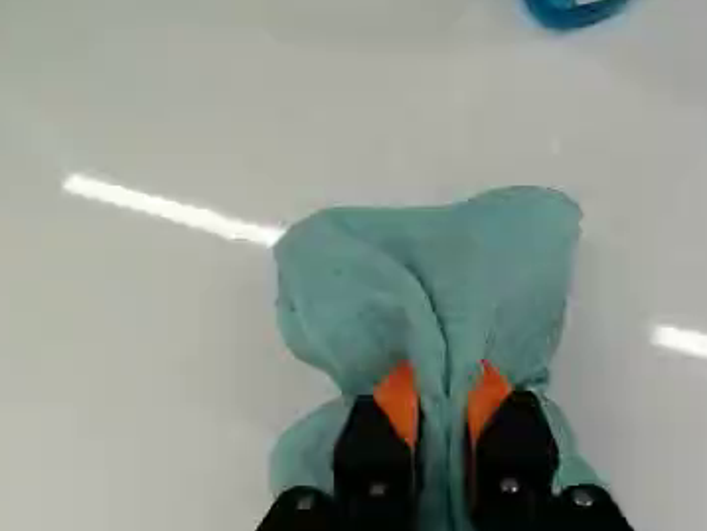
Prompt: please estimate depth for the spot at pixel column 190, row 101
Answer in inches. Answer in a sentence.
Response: The depth of the spot at pixel column 190, row 101 is 15 in.

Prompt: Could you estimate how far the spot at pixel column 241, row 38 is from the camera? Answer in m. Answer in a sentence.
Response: In this image, the depth of the spot at pixel column 241, row 38 is roughly 0.39 m.

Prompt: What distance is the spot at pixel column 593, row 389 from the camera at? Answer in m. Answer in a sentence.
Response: The estimated depth of the spot at pixel column 593, row 389 from the camera is 0.23 m.

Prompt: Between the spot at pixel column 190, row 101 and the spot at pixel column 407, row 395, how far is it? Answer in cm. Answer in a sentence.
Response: Measured point to point, the spot at pixel column 407, row 395 and the spot at pixel column 190, row 101 are 31 cm apart.

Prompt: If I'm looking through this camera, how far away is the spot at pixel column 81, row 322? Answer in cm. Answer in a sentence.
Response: In this image, the depth of the spot at pixel column 81, row 322 is roughly 30 cm.

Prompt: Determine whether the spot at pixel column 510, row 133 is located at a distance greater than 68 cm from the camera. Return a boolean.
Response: false

